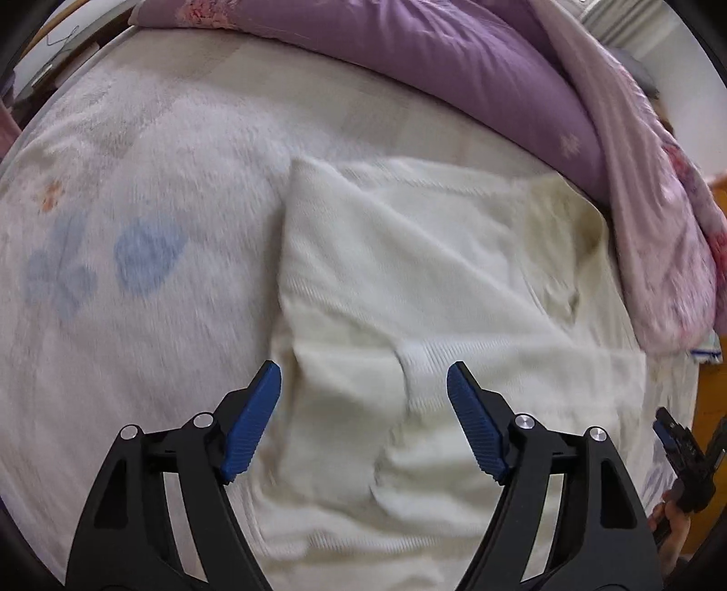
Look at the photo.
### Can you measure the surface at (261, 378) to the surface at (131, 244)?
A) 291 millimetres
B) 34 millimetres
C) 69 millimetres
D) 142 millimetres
D

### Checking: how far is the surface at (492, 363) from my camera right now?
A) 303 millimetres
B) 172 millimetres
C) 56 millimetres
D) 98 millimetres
B

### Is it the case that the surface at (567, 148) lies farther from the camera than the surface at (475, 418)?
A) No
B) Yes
B

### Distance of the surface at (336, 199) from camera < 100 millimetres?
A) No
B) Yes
A

